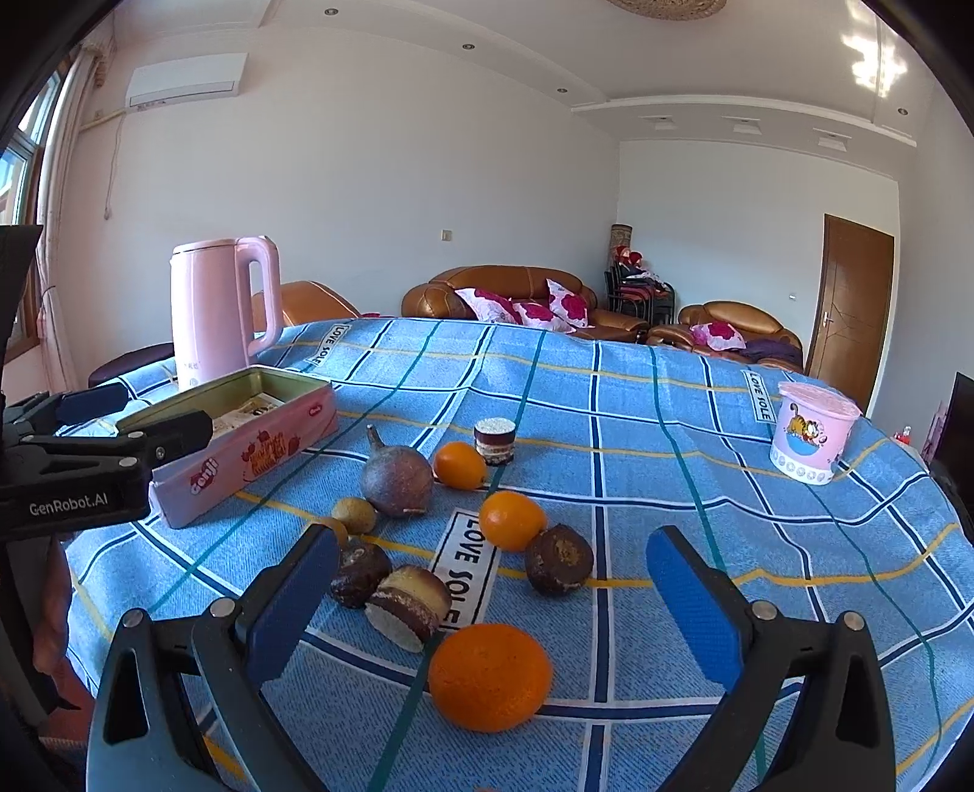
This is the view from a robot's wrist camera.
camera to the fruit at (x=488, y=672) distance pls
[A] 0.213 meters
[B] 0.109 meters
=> [B]
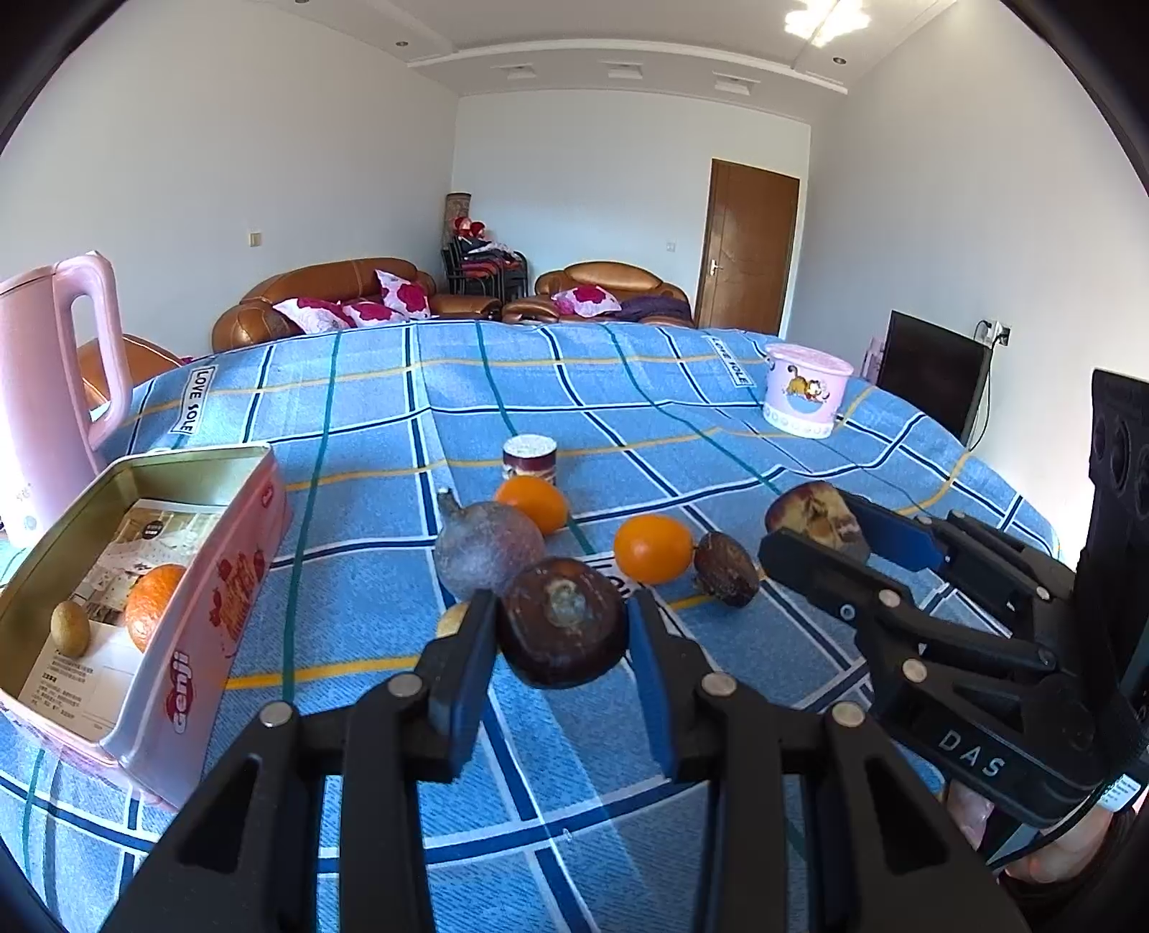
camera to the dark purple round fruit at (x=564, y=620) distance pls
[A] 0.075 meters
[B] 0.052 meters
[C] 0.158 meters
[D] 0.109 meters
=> [D]
